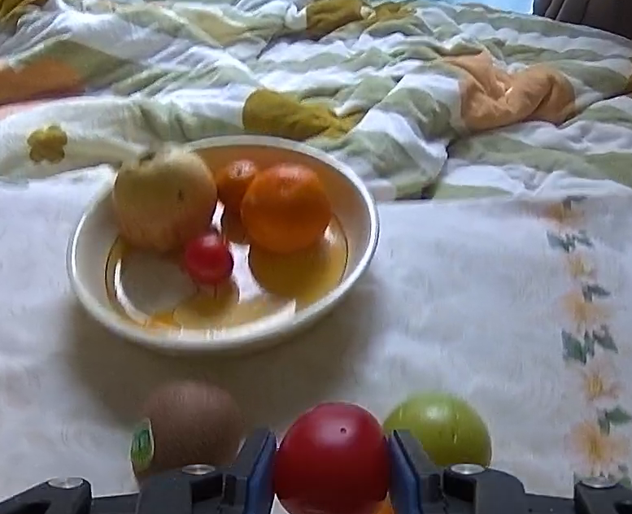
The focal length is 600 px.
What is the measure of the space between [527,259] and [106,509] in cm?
35.3

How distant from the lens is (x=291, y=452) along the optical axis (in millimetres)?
126

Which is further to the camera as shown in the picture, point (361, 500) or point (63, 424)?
point (63, 424)

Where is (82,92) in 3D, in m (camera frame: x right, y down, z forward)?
(-0.394, -0.283, 0.951)

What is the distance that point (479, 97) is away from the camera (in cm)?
86.1

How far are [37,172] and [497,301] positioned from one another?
2.244ft

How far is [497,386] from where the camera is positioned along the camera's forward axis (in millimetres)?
318

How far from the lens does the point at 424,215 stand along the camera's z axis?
0.439 meters

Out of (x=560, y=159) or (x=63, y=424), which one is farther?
(x=560, y=159)

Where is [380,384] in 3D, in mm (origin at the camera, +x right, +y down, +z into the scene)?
(35, 68, 321)

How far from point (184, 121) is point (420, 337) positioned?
0.591 meters

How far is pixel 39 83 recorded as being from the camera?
0.922 m

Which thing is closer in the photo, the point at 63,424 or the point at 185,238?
the point at 63,424

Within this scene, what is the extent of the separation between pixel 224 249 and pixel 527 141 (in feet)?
2.040

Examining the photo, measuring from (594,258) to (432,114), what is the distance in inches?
17.83

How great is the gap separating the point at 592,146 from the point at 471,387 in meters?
0.634

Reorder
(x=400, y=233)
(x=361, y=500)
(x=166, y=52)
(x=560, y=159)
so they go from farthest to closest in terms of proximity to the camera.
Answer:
(x=166, y=52) → (x=560, y=159) → (x=400, y=233) → (x=361, y=500)

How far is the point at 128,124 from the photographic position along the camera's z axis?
2.715 feet

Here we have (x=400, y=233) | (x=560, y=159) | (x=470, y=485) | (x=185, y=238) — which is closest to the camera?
(x=470, y=485)

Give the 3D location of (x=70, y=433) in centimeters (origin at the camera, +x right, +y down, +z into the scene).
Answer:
(-13.4, 9.4, 30.1)

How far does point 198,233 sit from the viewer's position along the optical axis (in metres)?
0.370

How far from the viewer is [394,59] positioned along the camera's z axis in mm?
1002

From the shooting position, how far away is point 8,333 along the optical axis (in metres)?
0.355
